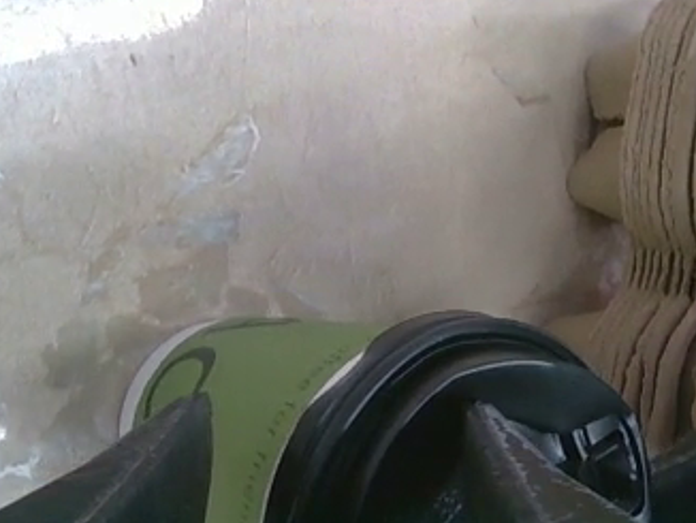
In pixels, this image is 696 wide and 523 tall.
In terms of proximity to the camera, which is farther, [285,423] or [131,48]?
[131,48]

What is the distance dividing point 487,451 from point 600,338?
0.183 m

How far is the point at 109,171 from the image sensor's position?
224 millimetres

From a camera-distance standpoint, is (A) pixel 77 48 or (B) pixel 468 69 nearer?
(A) pixel 77 48

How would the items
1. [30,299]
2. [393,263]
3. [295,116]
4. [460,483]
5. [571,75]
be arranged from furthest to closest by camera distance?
1. [571,75]
2. [393,263]
3. [295,116]
4. [30,299]
5. [460,483]

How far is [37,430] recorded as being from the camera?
0.219 m

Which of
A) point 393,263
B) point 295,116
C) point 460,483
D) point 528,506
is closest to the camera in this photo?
point 528,506

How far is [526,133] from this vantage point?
0.316 m

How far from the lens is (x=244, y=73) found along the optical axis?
0.801ft

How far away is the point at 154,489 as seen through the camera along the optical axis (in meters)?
0.107

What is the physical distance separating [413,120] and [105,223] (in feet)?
0.363

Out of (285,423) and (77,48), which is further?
(77,48)

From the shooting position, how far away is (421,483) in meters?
0.140

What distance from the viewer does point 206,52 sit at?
0.237 metres

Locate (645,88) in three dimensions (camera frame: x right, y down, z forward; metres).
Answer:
(0.102, -0.059, 0.281)

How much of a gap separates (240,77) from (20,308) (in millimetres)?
88

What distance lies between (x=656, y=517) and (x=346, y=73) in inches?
6.23

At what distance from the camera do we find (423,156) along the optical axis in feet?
0.941

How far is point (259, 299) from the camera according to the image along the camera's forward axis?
25.5 cm

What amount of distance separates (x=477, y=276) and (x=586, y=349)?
1.86 inches

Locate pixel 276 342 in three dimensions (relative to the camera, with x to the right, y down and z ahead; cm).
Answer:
(-1.6, 1.8, 18.7)

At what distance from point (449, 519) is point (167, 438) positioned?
5.3cm

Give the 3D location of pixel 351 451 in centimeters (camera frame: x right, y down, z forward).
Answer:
(0.1, 3.1, 13.7)
